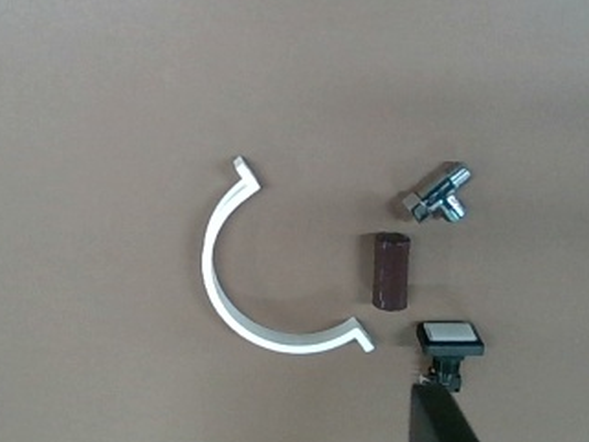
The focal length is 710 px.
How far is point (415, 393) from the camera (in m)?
0.172
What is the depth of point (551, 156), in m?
0.598
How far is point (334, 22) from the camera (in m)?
0.574
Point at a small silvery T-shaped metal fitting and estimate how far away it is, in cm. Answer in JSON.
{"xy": [435, 197], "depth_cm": 58.5}
